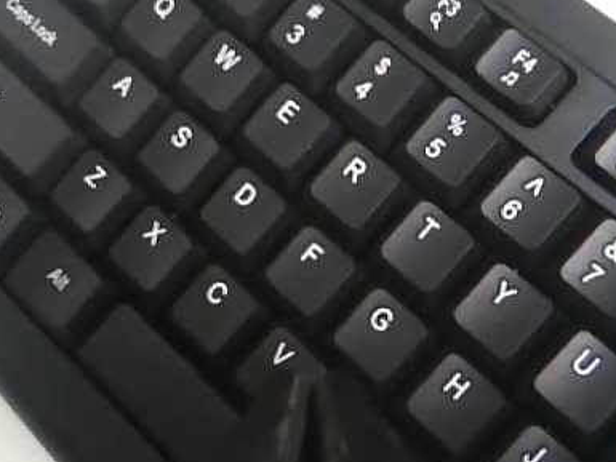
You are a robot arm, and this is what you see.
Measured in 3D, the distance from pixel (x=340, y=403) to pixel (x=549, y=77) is 0.085 meters.
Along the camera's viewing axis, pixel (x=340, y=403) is 0.103 meters out.
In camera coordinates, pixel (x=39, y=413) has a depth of 0.173 meters.
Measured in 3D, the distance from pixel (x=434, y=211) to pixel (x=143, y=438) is 0.077 meters.
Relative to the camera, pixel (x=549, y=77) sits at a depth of 0.155 meters.
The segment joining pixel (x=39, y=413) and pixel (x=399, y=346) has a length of 0.081 meters.
